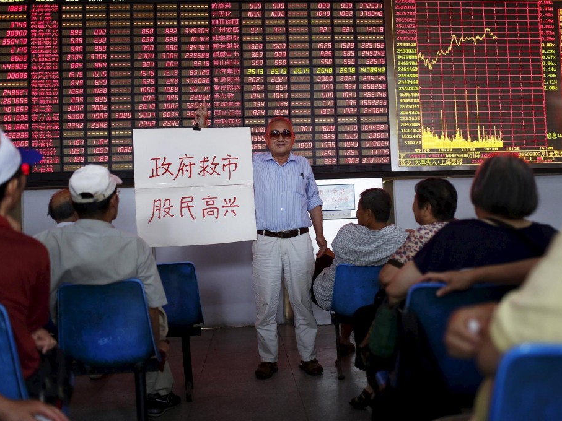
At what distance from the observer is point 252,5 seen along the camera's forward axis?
4.28m

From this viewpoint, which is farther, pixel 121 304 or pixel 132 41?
pixel 132 41

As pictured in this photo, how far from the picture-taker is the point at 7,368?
129cm

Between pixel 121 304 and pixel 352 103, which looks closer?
pixel 121 304

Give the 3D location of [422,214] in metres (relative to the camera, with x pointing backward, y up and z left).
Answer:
(-2.42, -0.02, -0.66)

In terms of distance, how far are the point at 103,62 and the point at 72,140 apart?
0.66 m

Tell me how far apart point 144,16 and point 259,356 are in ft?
9.19

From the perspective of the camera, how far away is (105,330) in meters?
2.05

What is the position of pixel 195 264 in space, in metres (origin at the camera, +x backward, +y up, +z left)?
(-4.70, -0.48, 0.76)

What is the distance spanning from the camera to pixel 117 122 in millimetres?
4187

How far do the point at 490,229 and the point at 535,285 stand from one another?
0.93 meters

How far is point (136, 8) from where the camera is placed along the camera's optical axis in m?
4.22

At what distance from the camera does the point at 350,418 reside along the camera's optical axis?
2.54 m

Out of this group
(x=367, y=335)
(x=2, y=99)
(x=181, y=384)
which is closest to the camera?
(x=367, y=335)

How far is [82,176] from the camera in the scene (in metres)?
2.18

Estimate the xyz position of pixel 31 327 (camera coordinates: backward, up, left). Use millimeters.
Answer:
(-1490, -327, 699)

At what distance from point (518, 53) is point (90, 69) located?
3488 mm

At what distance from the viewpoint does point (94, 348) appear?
6.78 ft

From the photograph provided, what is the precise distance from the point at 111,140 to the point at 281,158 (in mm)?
1447

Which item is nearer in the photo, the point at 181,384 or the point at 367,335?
the point at 367,335

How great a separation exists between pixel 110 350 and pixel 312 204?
1981mm

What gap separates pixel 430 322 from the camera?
1.55 metres

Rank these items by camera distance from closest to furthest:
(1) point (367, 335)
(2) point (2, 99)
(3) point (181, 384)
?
(1) point (367, 335) < (3) point (181, 384) < (2) point (2, 99)
